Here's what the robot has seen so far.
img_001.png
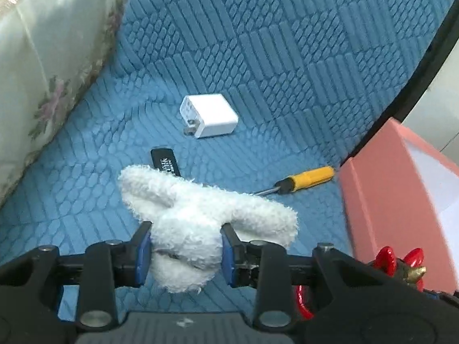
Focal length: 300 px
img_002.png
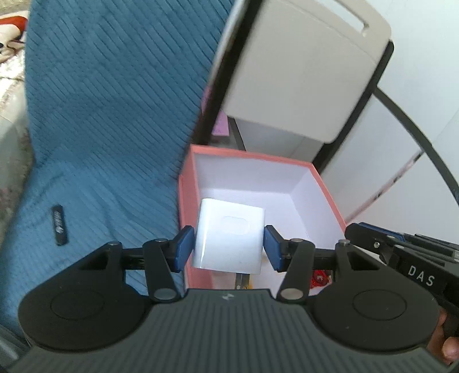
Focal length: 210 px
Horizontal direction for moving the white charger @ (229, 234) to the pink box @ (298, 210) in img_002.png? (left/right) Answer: Right.
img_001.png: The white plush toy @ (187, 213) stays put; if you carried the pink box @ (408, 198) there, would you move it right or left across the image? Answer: Left.
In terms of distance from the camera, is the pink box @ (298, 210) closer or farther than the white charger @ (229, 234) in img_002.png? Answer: Farther.
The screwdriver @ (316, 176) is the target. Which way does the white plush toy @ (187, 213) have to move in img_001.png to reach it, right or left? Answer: Right.
